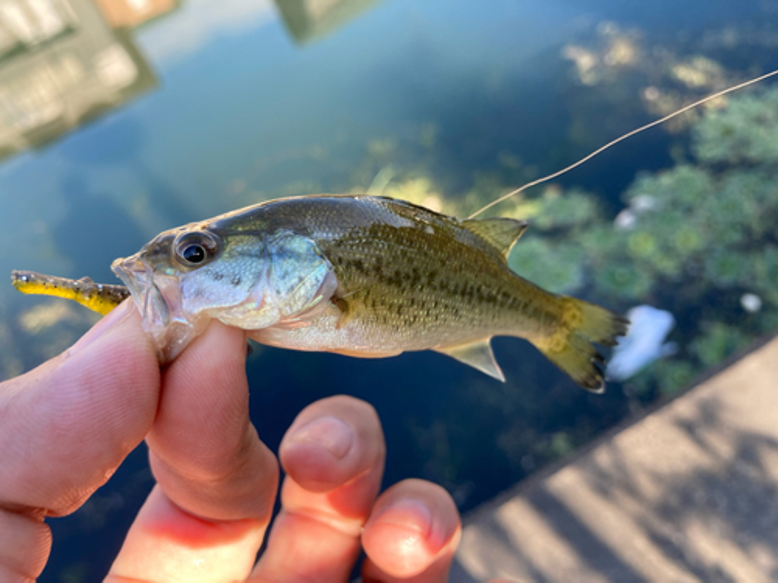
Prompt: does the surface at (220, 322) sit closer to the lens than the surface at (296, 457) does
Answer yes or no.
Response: Yes.

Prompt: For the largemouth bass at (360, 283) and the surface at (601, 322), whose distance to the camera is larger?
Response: surface at (601, 322)

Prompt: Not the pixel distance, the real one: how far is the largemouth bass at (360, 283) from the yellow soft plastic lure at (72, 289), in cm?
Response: 4.5

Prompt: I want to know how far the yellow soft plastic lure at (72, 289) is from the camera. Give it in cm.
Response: 7.9

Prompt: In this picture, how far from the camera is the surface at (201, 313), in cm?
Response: 8.5

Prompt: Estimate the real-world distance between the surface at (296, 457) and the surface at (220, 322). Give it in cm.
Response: 4.7

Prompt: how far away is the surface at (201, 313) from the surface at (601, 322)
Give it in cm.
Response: 9.0

